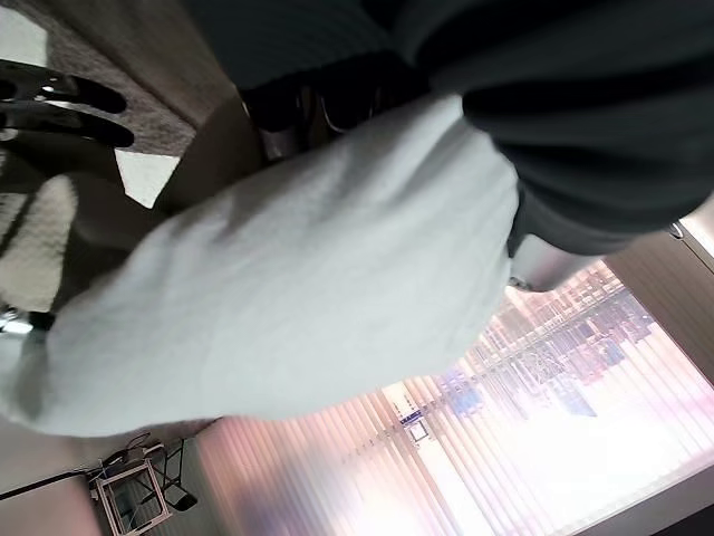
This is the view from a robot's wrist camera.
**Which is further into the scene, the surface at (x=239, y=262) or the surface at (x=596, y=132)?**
the surface at (x=239, y=262)

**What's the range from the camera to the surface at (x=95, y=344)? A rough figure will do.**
0.09 m

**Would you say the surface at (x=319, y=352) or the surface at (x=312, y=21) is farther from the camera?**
the surface at (x=319, y=352)

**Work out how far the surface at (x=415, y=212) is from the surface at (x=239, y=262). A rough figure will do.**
0.05 m

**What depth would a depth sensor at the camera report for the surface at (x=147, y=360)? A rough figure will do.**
0.10 m

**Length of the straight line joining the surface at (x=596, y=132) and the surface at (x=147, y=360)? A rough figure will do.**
0.12 m

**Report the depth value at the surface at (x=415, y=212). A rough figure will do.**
0.09 m

